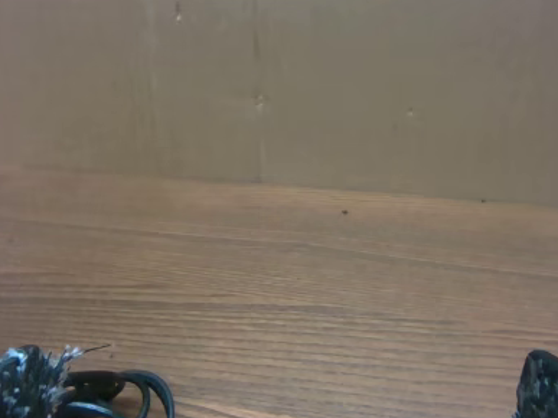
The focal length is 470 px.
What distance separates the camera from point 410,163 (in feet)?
1.95

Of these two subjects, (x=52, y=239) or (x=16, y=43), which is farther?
(x=16, y=43)

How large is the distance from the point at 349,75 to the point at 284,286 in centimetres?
28.0

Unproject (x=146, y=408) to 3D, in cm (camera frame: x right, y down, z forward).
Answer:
(-8.5, 12.9, 30.7)

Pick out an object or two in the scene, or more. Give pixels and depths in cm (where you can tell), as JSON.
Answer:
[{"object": "brown cardboard wall", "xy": [414, 61], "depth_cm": 54.3}, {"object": "cables", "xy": [131, 404]}]

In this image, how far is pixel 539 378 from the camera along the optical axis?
86 mm

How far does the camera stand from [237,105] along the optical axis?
0.62 meters

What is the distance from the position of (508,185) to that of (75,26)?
0.60 m

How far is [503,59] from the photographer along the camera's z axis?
521mm

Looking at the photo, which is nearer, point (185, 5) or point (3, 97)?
point (185, 5)

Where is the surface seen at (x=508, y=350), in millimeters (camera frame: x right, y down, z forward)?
(177, 110, 355)

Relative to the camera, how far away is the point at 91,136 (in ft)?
2.25

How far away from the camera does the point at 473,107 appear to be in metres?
0.55

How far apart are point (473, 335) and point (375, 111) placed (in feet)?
1.00

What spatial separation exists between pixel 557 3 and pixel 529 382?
534mm

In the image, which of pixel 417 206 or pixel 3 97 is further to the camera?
pixel 3 97

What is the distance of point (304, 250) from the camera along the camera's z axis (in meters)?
0.49

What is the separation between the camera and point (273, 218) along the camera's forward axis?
56.2 centimetres
